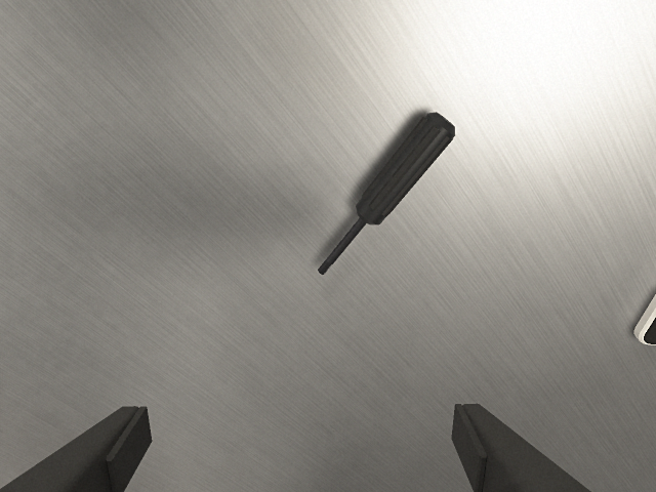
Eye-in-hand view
Lining my fingers up with pixel column 119, row 134 takes a sideways move of 10 centimetres left.
To grasp the screwdriver, the jaws have to slide right.
The left/right gap between the gripper fingers and pixel column 254, row 313 measures 4 centimetres left.
The forward distance from the fingertips along the approach axis to the screwdriver is 10 centimetres.
